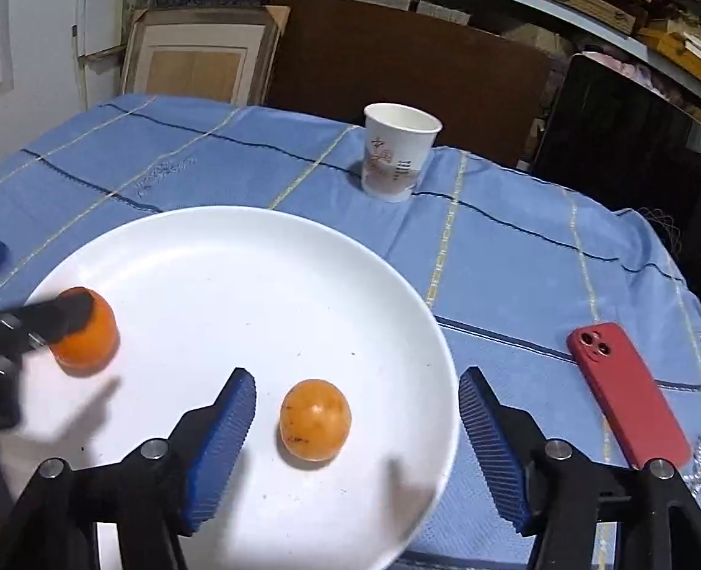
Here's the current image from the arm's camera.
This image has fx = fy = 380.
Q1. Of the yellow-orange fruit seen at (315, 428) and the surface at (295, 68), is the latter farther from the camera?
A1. Yes

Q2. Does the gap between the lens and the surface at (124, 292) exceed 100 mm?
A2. Yes

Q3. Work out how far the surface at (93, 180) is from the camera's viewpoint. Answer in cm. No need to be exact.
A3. It's about 32 cm away.

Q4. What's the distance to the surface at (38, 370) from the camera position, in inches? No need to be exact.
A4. Looks like 6 in.

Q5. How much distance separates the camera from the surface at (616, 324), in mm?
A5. It's about 279 mm away.

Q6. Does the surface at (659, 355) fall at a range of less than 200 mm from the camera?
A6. No

